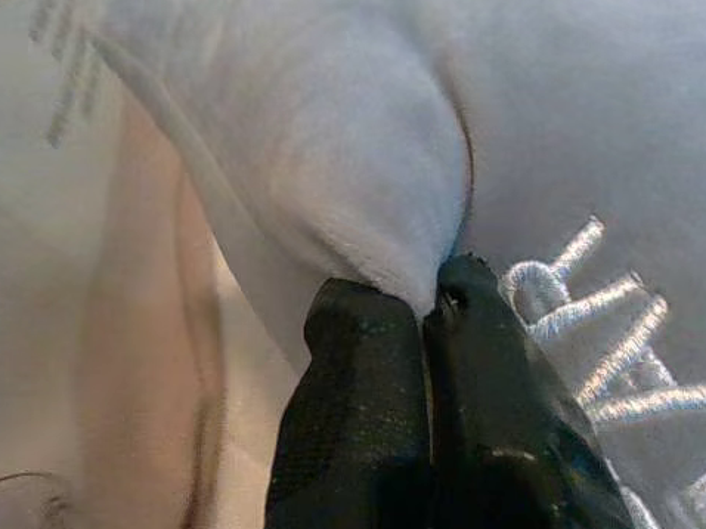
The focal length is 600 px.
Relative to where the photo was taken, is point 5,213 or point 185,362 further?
point 185,362

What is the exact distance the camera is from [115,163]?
45.1 cm

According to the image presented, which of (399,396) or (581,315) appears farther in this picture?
(581,315)

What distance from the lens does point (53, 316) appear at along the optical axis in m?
0.287

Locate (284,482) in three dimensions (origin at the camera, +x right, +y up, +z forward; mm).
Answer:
(-7, -22, 61)

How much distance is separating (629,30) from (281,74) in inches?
2.80

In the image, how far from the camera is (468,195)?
101mm

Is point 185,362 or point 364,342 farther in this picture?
point 185,362

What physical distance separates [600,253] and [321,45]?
65mm

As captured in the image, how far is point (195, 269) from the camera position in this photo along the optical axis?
1.415 ft

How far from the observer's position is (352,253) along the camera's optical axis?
8.2cm

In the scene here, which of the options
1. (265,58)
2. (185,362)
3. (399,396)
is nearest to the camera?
(399,396)

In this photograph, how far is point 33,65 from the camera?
39.8 centimetres

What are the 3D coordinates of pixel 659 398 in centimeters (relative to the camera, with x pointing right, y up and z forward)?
(4.2, -1.8, 8.2)

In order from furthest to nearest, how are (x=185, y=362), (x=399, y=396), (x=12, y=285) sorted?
1. (x=185, y=362)
2. (x=12, y=285)
3. (x=399, y=396)

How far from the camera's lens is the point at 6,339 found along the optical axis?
249mm

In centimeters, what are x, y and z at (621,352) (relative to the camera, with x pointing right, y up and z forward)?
(3.9, -1.3, 8.7)

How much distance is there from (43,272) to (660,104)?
0.283 m

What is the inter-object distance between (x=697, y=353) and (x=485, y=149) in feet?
0.152

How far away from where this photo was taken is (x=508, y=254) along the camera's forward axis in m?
0.102

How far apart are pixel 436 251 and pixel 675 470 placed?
0.137 feet

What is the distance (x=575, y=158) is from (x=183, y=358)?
303 mm

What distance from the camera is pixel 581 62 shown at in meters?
0.114
